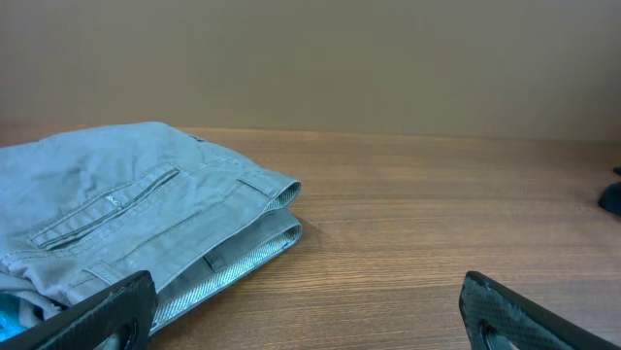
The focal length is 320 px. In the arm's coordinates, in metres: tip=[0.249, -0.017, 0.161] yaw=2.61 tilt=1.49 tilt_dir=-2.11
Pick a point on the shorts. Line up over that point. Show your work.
Shorts: at (127, 224)
Spot straight below the gripper: below the image
Gap right in the image: about -0.149 m
Gap up in the image: about 0.145 m
Image right, in the arm's axes = (cos(yaw), sin(yaw)) = (cos(2.61), sin(2.61)) = (-0.862, 0.507)
Image up, in the arm's axes = (-sin(yaw), cos(yaw)) = (-0.507, -0.862)
Move = gap right * image right + gap up * image up = -0.149 * (-0.862, 0.507) + 0.145 * (-0.507, -0.862) = (0.055, -0.201) m
New position = tip + move = (0.249, -0.017) + (0.055, -0.201) = (0.304, -0.218) m
Length of the move = sqrt(0.055^2 + (-0.201)^2) = 0.208 m
Already lined up (within 0.02 m)? 0.208 >= 0.02, so no
